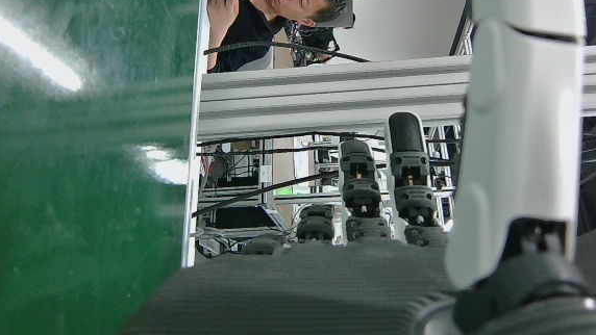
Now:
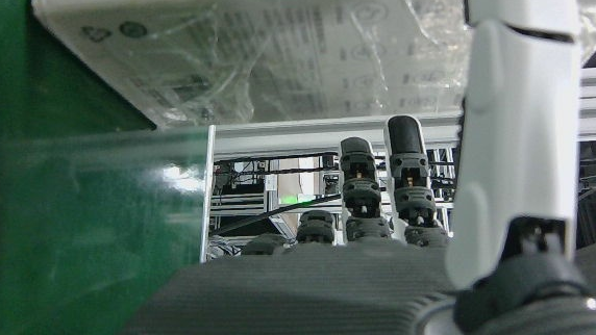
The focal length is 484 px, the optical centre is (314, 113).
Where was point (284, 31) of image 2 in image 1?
moved
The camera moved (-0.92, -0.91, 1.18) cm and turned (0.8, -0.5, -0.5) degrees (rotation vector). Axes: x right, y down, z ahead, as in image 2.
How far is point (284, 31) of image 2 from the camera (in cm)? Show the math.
Match in image 1: it moved, so can't triangulate
Depth by eye ≈ 10.1 cm
